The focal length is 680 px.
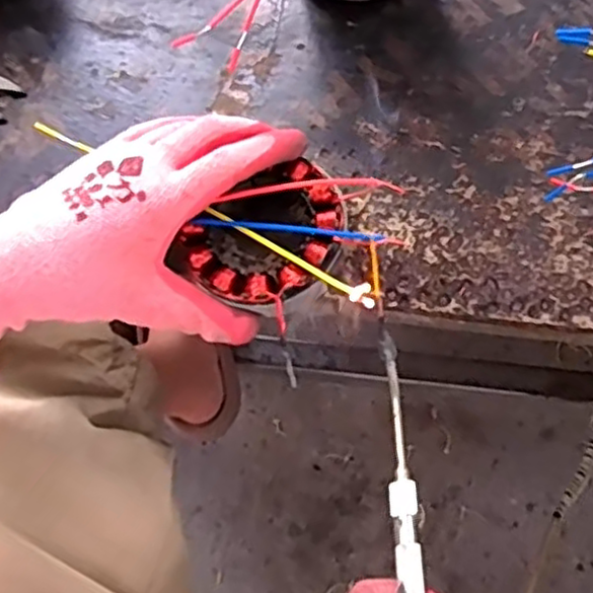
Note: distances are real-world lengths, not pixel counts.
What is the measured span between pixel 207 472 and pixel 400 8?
67.8cm

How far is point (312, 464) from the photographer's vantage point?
0.922 metres

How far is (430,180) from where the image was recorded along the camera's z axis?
39.5 cm

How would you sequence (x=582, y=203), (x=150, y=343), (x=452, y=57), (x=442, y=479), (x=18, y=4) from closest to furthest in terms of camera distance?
(x=582, y=203)
(x=452, y=57)
(x=18, y=4)
(x=150, y=343)
(x=442, y=479)

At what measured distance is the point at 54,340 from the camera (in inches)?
21.46

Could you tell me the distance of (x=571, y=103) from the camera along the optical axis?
0.391 meters

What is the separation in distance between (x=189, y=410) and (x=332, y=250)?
0.442 metres

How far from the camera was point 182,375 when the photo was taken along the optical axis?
0.745 meters

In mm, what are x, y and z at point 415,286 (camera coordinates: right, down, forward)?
(67, -7, 380)

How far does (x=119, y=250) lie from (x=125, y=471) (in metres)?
0.204

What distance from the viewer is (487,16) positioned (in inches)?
16.39

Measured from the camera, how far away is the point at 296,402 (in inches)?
37.28

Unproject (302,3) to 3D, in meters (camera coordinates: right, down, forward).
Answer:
(0.004, -0.197, 0.442)

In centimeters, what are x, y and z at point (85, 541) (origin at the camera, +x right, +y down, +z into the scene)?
(-12.0, 14.2, 47.3)

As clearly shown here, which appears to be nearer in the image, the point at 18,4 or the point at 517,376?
the point at 18,4

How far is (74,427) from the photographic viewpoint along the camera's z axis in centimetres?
46.0

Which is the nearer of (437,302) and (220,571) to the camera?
(437,302)

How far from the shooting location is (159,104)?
0.437 m

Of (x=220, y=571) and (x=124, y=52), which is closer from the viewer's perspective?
(x=124, y=52)

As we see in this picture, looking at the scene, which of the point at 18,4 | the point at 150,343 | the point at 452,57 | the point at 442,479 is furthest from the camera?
the point at 442,479

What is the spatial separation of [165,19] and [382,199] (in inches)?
7.58

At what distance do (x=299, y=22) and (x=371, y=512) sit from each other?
2.086 ft

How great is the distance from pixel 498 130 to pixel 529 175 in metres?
0.035
